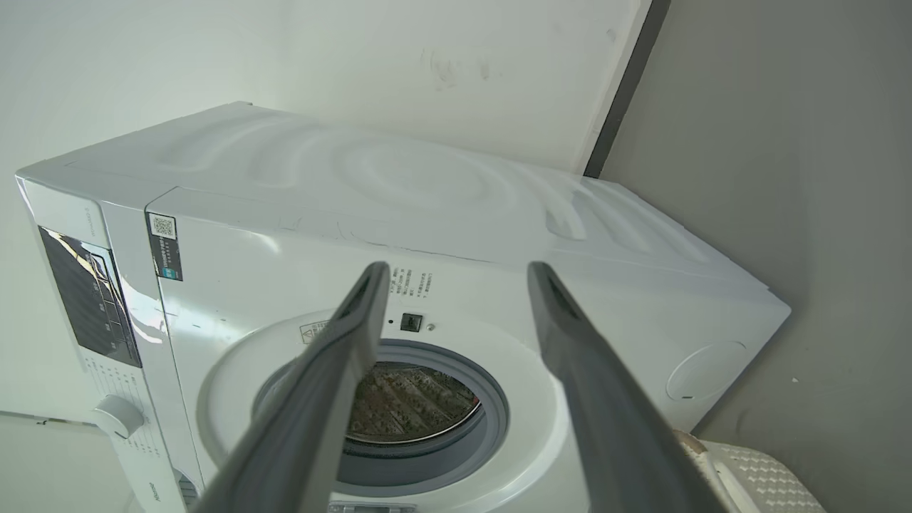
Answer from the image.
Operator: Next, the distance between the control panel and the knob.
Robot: Around 17.1 cm.
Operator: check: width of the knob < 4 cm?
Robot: No.
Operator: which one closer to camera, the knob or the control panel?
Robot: The control panel sits closer.
